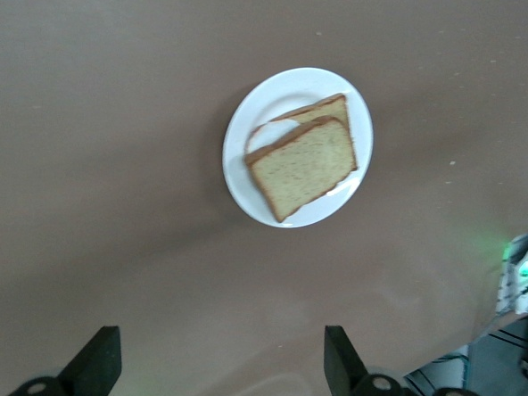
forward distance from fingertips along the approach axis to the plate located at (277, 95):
30 cm
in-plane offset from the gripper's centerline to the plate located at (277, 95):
5 cm to the right and 18 cm up
